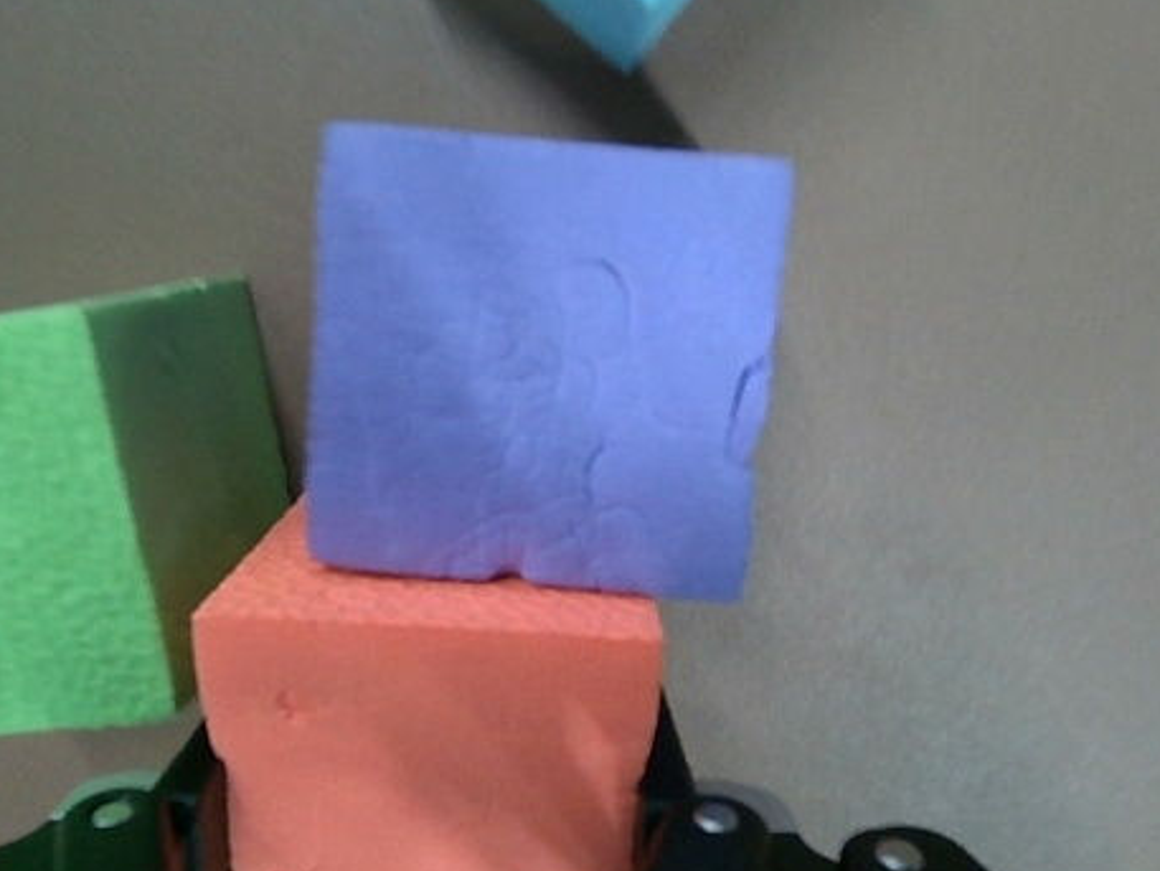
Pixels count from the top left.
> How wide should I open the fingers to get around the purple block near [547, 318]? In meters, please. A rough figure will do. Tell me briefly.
I'd estimate 0.06 meters.
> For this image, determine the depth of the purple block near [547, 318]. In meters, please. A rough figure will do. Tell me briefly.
The depth is 0.12 meters.
